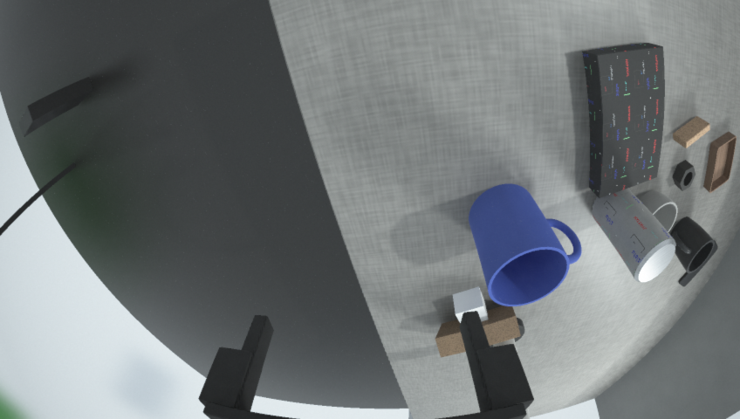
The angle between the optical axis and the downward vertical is 36°.
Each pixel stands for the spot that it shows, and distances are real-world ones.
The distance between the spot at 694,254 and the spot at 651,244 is 25.5 cm.
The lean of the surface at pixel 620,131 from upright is 90°.
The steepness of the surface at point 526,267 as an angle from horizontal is 90°.
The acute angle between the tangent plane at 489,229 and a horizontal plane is 90°.
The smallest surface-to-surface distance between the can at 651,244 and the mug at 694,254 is 16.0 cm.
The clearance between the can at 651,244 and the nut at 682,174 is 10.9 cm.
